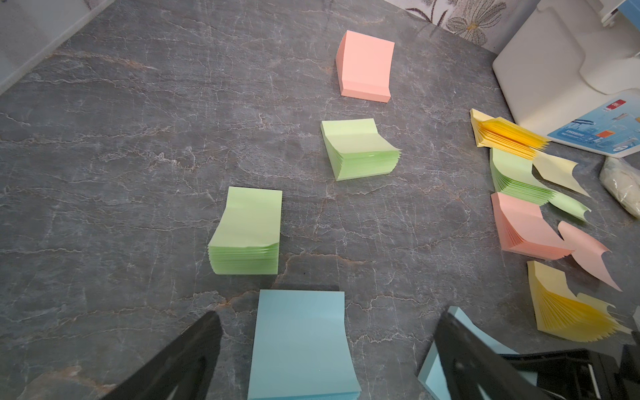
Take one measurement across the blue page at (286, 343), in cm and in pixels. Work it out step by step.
Actual size ≈ 7.5 cm
Endpoints: (253, 344), (347, 343)
Size in the image = √((347 - 253)² + (344 - 343)²) = 94 px
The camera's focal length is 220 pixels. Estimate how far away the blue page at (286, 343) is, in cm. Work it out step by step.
Distance = focal length × actual size / size in the image = 220 × 7.5 / 94 = 17.6 cm
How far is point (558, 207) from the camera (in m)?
0.347
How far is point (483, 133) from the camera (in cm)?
34.7
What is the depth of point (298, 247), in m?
0.219
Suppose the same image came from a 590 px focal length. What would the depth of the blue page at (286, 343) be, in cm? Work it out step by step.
Distance = focal length × actual size / size in the image = 590 × 7.5 / 94 = 47.1 cm
